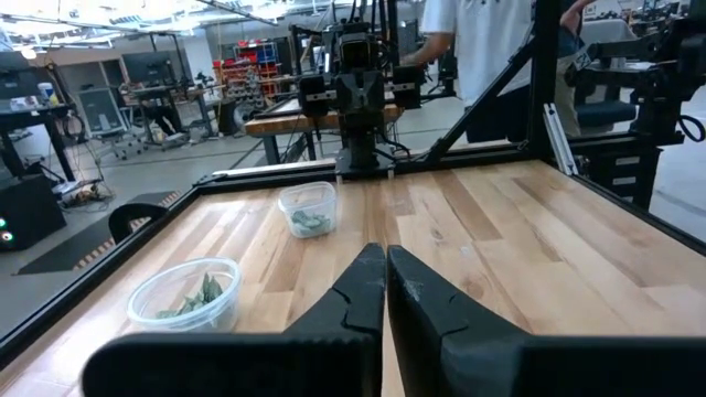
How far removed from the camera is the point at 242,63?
4366 mm

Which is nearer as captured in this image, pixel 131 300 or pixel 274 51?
pixel 131 300

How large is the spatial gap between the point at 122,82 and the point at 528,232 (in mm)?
5430

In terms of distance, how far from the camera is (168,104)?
15.255 ft

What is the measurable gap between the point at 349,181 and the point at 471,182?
0.246 m

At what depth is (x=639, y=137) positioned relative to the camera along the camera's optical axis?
2.231 ft

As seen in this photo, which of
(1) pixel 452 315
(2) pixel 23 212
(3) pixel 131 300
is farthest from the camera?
(2) pixel 23 212

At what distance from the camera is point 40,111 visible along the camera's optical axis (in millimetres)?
3253

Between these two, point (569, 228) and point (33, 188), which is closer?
point (569, 228)

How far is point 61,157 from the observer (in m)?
3.447

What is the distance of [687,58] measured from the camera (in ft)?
2.019

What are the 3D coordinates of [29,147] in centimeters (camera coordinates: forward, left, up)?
(344.0, 317.6, 52.7)

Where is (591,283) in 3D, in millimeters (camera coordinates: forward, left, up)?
(363, -243, -85)

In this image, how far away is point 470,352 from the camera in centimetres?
4.8

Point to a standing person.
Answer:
[487, 44]

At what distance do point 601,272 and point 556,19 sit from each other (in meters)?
0.474

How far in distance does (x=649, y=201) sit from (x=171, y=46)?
5.281 metres

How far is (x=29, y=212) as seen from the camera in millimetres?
2725
